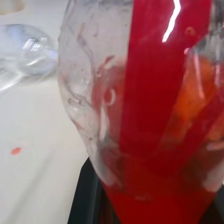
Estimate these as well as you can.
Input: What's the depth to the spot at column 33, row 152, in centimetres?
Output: approx. 18.5 cm
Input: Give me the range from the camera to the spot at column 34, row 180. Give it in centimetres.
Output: approx. 16.3 cm
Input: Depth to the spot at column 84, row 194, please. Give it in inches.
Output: approx. 2.5 in
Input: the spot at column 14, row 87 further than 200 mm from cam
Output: yep
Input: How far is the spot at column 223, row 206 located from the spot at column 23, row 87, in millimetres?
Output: approx. 273 mm
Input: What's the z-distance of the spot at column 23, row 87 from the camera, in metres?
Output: approx. 0.268 m
